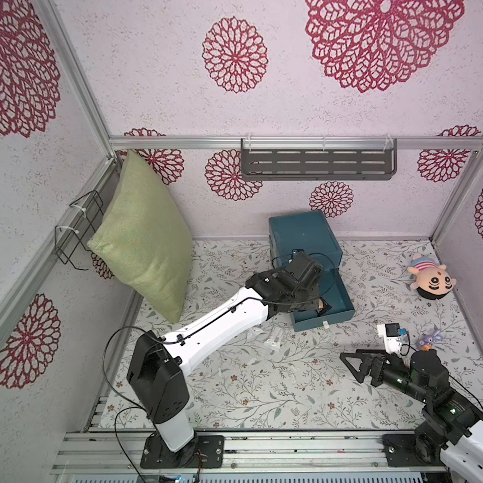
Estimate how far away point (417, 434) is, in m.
0.691
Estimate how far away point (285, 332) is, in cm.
96.4
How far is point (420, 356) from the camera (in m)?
0.614
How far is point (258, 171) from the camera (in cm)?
105.5
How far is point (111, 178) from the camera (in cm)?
93.7
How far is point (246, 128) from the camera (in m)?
0.933
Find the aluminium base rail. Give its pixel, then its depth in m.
(358, 452), 0.766 m
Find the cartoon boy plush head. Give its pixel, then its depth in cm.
(434, 281), 99.7 cm
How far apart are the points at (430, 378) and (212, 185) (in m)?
0.904
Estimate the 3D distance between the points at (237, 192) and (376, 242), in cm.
59.7
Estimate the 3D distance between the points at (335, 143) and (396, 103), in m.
0.203
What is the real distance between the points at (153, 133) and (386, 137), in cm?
73.5
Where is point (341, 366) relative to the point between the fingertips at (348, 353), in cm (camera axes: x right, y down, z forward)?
0.9, 7.8, 13.4
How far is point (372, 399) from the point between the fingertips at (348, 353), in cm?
18.5
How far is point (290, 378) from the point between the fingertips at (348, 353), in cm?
21.2
